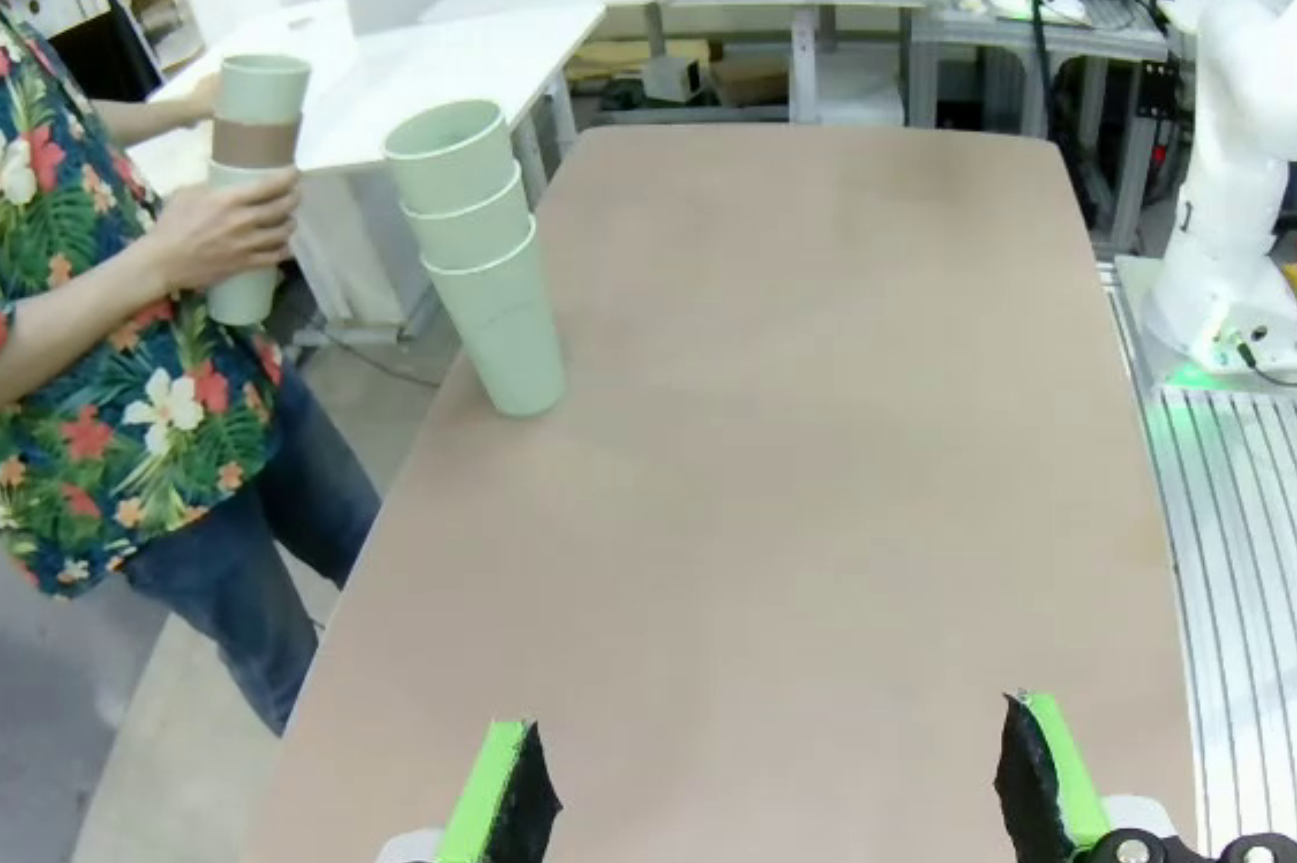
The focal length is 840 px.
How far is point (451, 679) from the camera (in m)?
0.54
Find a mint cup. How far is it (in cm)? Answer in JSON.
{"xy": [467, 238], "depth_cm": 55.0}
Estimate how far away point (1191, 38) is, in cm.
153.6
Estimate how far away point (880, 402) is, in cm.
66.5
